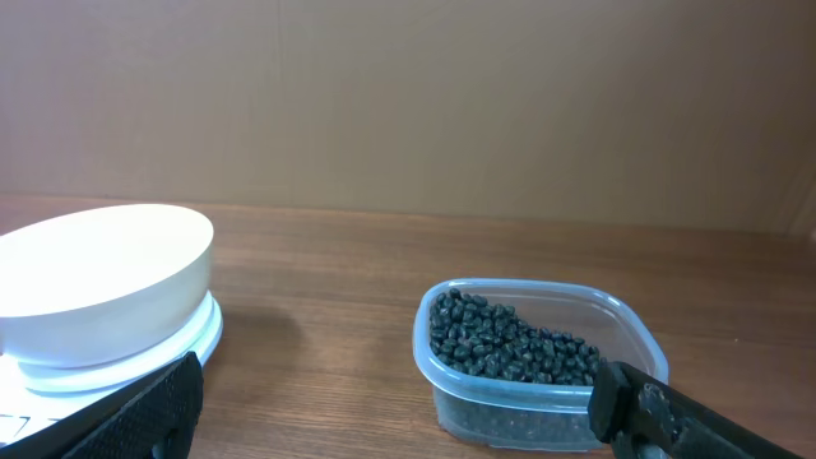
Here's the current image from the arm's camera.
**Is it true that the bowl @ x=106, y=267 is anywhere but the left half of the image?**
no

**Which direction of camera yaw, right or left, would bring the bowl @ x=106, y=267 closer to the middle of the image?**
left

